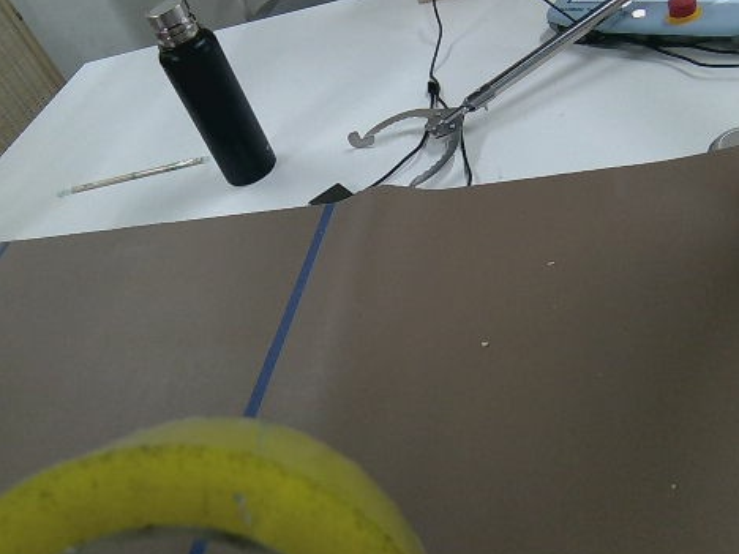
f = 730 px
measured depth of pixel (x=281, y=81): 1108 millimeters
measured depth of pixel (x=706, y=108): 740 millimeters
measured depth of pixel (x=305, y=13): 1273 millimeters
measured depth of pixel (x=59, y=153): 1199 millimeters
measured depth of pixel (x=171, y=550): 446 millimeters
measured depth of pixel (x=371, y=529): 124 millimeters
